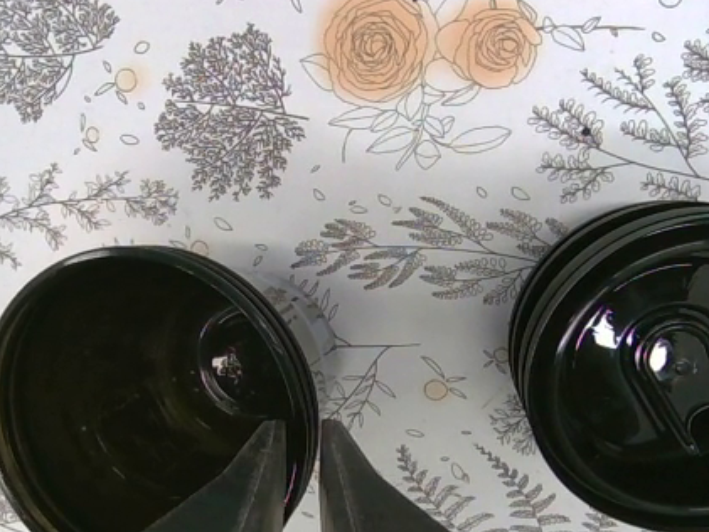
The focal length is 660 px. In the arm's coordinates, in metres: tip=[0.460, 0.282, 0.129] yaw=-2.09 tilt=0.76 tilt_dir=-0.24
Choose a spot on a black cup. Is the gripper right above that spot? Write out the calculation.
Black cup: at (140, 362)
Going straight down, the gripper lands at: (300, 437)
Offset right in the picture ≈ -0.065 m
Offset up in the picture ≈ 0.008 m
Picture right, in the arm's axes = (cos(yaw), sin(yaw)) = (cos(-2.09), sin(-2.09)) = (-0.496, -0.868)
Picture up, in the arm's axes = (-sin(yaw), cos(yaw)) = (0.868, -0.496)
Move = offset right × picture right + offset up × picture up = -0.065 × (-0.496, -0.868) + 0.008 × (0.868, -0.496) = (0.039, 0.052) m
Goal = tip + move = (0.460, 0.282) + (0.039, 0.052) = (0.499, 0.334) m
Length of the move = √(0.039² + 0.052²) = 0.065 m
Lined up (within 0.02 m)? 0.065 ≥ 0.02, so no
